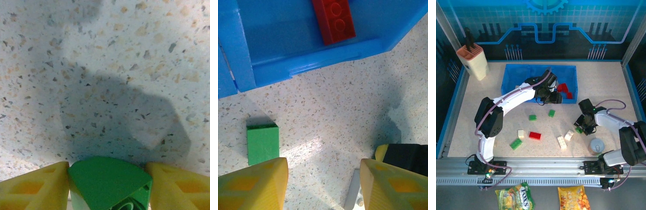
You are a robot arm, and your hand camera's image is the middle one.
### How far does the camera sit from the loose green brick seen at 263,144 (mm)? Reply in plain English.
174 mm.

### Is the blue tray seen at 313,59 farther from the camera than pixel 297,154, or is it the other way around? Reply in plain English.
I'd go with pixel 297,154.

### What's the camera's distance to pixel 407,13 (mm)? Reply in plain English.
I'd estimate 141 mm.

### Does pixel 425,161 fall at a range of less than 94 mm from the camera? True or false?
false

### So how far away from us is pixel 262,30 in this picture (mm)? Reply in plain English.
About 168 mm.

